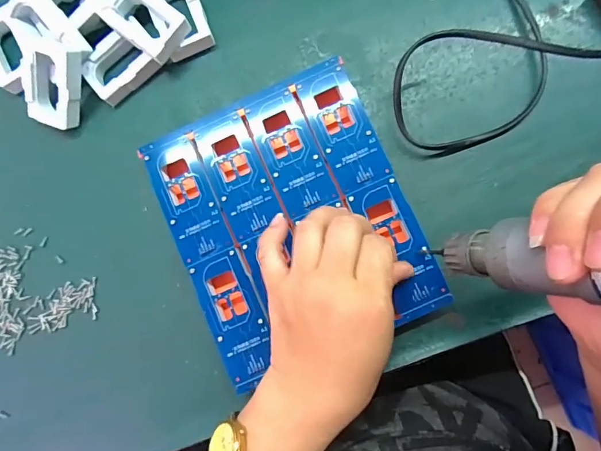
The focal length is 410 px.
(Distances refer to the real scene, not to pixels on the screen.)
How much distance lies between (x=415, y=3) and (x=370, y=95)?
0.078 metres

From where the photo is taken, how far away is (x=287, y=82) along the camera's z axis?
29.6cm

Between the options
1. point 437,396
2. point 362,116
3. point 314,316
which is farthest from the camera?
point 437,396

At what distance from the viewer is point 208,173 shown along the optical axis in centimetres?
29.7

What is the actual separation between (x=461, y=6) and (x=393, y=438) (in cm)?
31.8

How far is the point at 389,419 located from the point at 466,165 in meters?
0.198

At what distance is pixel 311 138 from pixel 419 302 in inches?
5.28

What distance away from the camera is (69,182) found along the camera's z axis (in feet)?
1.103

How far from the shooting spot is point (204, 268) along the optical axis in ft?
0.955

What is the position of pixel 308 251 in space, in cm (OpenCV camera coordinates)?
(0.4, 1.5, 23.9)

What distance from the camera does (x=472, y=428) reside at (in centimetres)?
31.6

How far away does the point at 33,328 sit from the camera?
32.0cm

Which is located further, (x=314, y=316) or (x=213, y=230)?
(x=213, y=230)

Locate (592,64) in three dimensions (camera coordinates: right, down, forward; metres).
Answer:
(0.210, -0.115, 0.298)

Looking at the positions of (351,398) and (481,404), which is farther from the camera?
(481,404)

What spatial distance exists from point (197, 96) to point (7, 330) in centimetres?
23.4

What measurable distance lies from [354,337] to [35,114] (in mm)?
290

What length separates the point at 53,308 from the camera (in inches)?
12.52

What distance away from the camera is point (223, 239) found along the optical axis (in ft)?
0.967

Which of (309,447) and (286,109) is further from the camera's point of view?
(286,109)

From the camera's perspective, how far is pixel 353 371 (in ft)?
0.723

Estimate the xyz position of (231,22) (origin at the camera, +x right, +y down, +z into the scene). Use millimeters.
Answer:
(-55, -162, 332)

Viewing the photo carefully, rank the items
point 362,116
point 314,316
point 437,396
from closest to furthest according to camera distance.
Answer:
point 314,316 < point 362,116 < point 437,396
